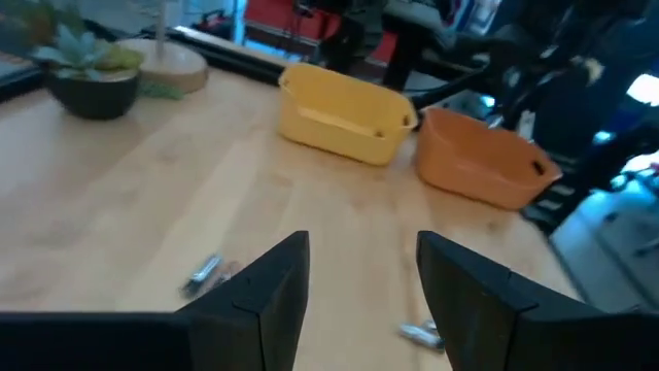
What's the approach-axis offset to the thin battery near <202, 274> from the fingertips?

0.14 meters

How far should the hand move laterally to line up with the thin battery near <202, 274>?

left by 0.12 meters

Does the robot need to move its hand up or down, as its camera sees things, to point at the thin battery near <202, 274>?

down

